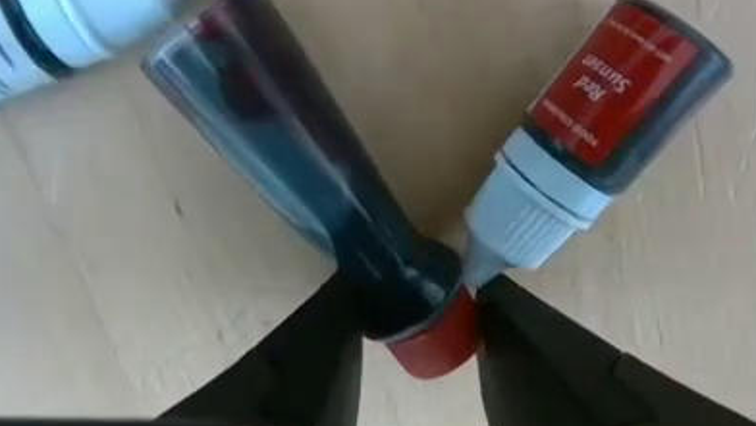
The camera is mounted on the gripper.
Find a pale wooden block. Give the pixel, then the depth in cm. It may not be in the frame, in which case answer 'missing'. missing
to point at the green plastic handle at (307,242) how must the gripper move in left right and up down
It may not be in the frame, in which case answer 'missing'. missing
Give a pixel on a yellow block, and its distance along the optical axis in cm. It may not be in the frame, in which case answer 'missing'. missing
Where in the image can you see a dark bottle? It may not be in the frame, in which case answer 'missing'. (294,153)
